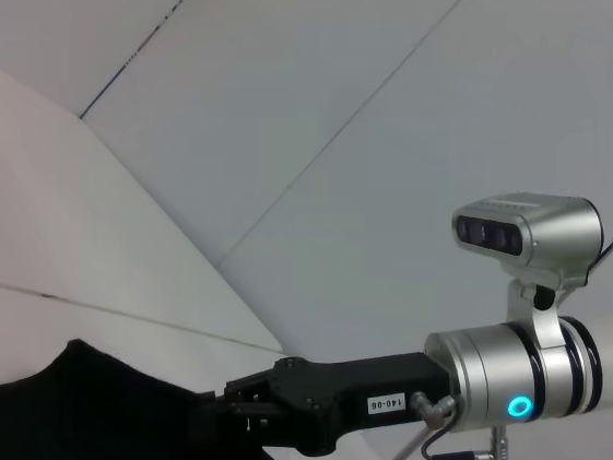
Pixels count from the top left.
Input: Can you tell if pixel 553,298 is more than 30 cm away from the camera? Return a boolean.
Output: True
Input: Which is at a greater distance from the camera, pixel 237,216 or pixel 136,317?
Output: pixel 237,216
Input: Does the camera see pixel 325,232 from a shorter distance than pixel 73,111? Return a boolean.
Output: True
Input: what is distance of pixel 455,192 to the camera
Output: Looks like 91.7 cm.
Input: Can you tell how far pixel 332,43 is from the camera?
Output: It's about 103.7 cm away.
Input: If I drew a straight line from pixel 136,317 to pixel 73,111, how long would it be?
Output: Estimated: 63.7 cm.
Input: Tell me how far it is between pixel 455,192 and pixel 237,216.
Output: 32.7 cm or so.
